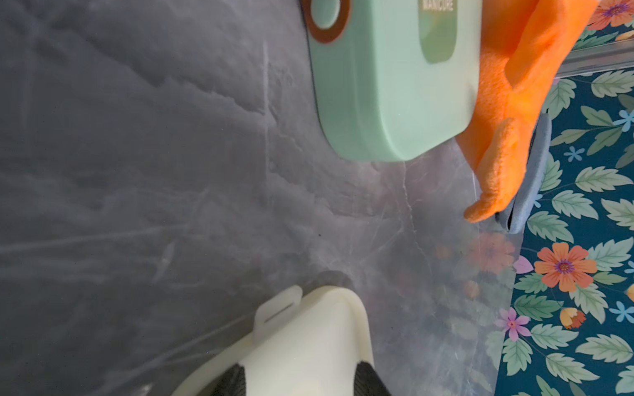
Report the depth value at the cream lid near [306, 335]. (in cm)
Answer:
approx. 11.6 centimeters
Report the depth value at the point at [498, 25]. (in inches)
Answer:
approx. 6.4 inches
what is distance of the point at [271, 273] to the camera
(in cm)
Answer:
approx. 10.2 centimeters
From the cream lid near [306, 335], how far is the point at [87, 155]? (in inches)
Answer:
approx. 3.8 inches
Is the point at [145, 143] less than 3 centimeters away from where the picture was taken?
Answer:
nope
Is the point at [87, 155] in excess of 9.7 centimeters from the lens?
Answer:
nope
